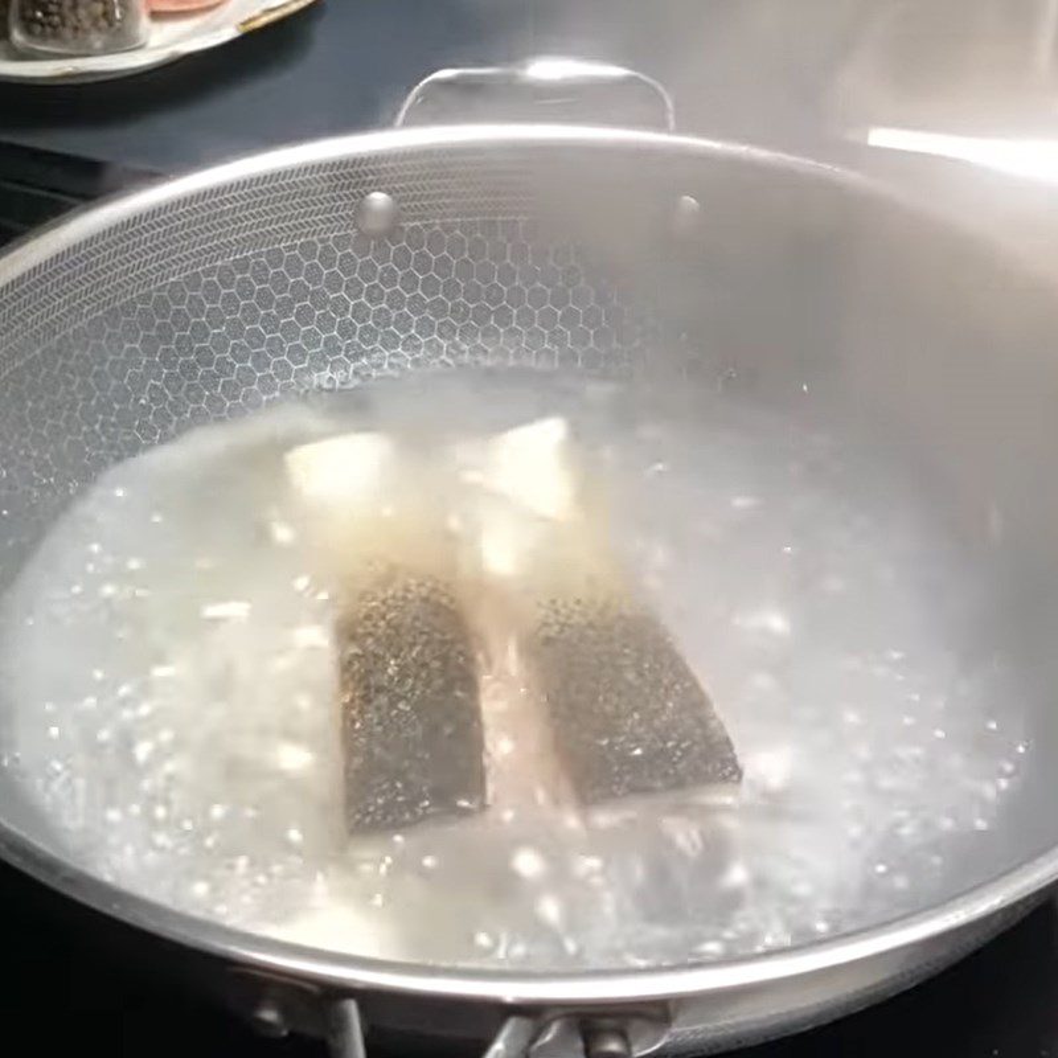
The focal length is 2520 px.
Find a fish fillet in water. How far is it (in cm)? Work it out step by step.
Location: (393, 632)
Opposite edges: (353, 434), (425, 819)
Apparent size = sqrt((425 - 353)^2 + (819 - 434)^2) = 392 px
Physical size ≈ 11.2 cm
Depth = focal length * physical size / apparent size = 2520 * 11.2 / 392 = 72.0 cm
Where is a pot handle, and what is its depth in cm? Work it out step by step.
Location: (540, 97)
Opposite edges: (405, 99), (669, 97)
Apparent size = sqrt((669 - 405)^2 + (99 - 97)^2) = 264 px
Physical size ≈ 9.7 cm
Depth = focal length * physical size / apparent size = 2520 * 9.7 / 264 = 92.6 cm
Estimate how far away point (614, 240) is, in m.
0.827
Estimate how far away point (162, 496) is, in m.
0.788
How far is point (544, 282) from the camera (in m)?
0.837
